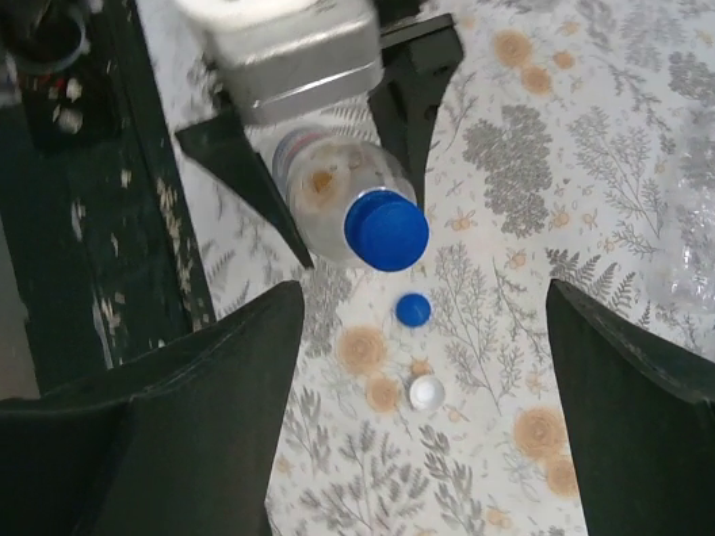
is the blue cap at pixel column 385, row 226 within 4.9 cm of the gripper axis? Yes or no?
yes

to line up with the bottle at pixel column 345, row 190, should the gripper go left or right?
left

